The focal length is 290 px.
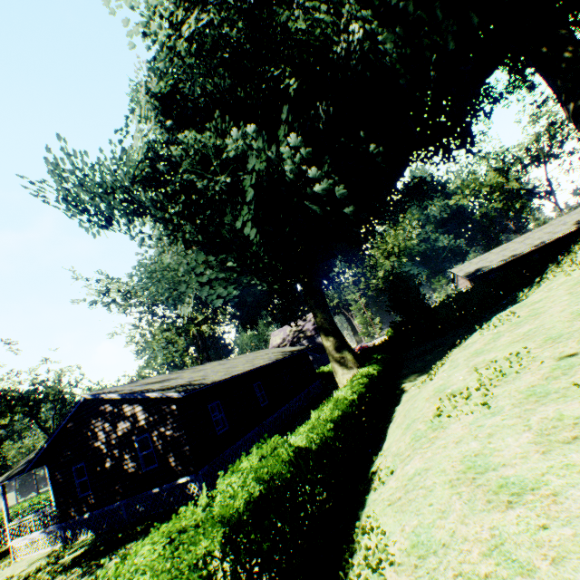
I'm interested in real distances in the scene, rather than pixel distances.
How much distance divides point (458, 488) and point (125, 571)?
15.9ft

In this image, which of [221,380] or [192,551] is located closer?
[192,551]

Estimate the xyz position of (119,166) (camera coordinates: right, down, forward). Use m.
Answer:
(-7.17, -5.20, 12.18)

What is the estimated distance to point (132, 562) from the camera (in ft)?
13.1

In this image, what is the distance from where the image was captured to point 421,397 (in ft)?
29.0

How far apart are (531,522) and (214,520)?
4.10m

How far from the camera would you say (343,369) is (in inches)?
764

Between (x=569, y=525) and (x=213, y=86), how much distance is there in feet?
53.5

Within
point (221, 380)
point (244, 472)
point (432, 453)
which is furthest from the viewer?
point (221, 380)

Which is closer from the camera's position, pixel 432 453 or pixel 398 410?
pixel 432 453

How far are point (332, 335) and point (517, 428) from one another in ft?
50.1

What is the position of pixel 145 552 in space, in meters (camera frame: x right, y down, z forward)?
(-2.04, 3.71, 4.10)

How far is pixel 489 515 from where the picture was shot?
12.1ft

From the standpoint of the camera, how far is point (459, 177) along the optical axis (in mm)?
79188

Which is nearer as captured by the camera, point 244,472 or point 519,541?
point 519,541

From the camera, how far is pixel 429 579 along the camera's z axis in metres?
3.60

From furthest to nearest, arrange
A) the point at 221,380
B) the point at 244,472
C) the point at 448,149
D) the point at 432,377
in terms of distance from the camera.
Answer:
the point at 448,149
the point at 221,380
the point at 432,377
the point at 244,472

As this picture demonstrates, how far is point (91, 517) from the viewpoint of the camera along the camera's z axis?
15289 mm

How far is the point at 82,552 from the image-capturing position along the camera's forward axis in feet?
42.3

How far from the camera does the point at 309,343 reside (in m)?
52.0

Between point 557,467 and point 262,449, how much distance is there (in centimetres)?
539

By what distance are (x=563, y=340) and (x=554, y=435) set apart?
329 cm

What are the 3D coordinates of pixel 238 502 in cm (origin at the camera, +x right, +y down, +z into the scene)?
(-84, 349, 476)
